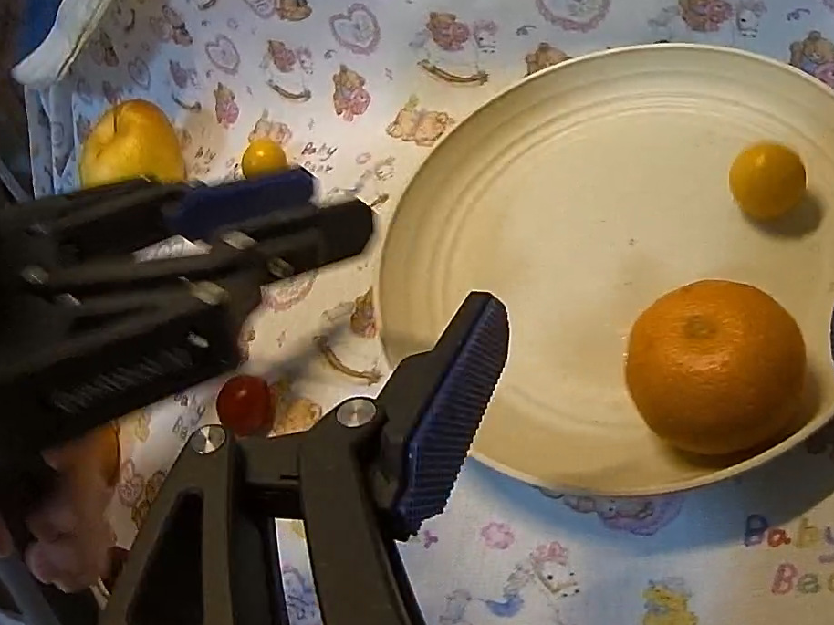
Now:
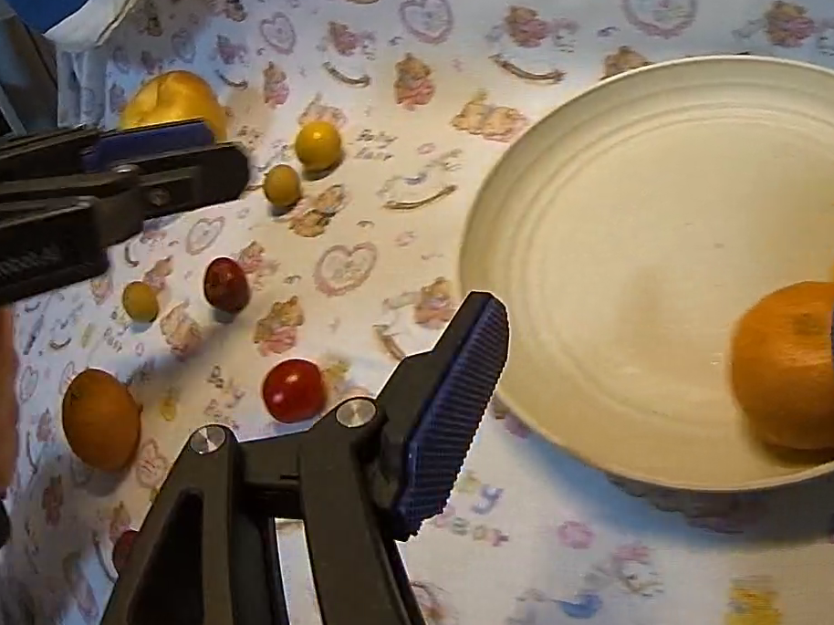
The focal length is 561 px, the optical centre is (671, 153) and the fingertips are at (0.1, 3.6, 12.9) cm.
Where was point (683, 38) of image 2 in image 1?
[600, 31]
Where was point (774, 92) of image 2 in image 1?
[693, 79]
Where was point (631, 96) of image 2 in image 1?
[552, 92]
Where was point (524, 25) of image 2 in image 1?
[445, 29]
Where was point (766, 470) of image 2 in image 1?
[678, 473]
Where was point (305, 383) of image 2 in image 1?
[253, 397]
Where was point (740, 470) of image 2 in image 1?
[654, 472]
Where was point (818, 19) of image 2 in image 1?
[735, 1]
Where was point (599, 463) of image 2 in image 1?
[518, 465]
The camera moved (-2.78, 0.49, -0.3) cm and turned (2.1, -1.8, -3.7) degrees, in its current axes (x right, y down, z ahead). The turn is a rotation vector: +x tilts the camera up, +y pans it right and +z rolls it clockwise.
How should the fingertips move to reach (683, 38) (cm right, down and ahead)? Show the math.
Same point in image 1: (600, 31)
Lens distortion: small
With the camera's turn undone = (600, 31) rotated by (-2.1, 1.8, 3.7) degrees = (626, 49)
Shift in x = 626 - 683 = -57 px
Pixels from centre = 626 - 671 = -45 px
Depth = (focal length · move right - pixels from centre · move ahead) / shift = (561 · (-2.78) - (-45) · (-0.3)) / (-57) = (-1559.58 - 13.5) / (-57) = -1573.08 / (-57) = 27.6 cm
Right of the camera = (x - centre x) · depth / focal length = (683 - 671) · 27.6 / 561 = 0.6 cm
Down from the camera = (y - centre y) · depth / focal length = (38 - 153) · 27.6 / 561 = -5.7 cm
Offset = (right, down, depth) - fingertips = (0.6, -5.7, 27.6) - (0.1, 3.6, 12.9) = (0.5, -9.3, 14.7) cm
Would the fingertips close on that exact spot? no
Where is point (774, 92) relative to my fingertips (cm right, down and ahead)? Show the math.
Same point in image 1: (693, 79)
Lens distortion: small
With the camera's turn undone = (693, 79) rotated by (-2.1, 1.8, 3.7) degrees = (715, 102)
Shift in x = 715 - 774 = -59 px
Pixels from centre = 715 - 671 = 44 px
Depth = (focal length · move right - pixels from centre · move ahead) / shift = (561 · (-2.78) - 44 · (-0.3)) / (-59) = (-1559.58 - (-13.2)) / (-59) = -1546.38 / (-59) = 26.2 cm
Right of the camera = (x - centre x) · depth / focal length = (774 - 671) · 26.2 / 561 = 4.8 cm
Down from the camera = (y - centre y) · depth / focal length = (92 - 153) · 26.2 / 561 = -2.8 cm
Offset = (right, down, depth) - fingertips = (4.8, -2.8, 26.2) - (0.1, 3.6, 12.9) = (4.7, -6.4, 13.3) cm
Would the fingertips close on that exact spot? no
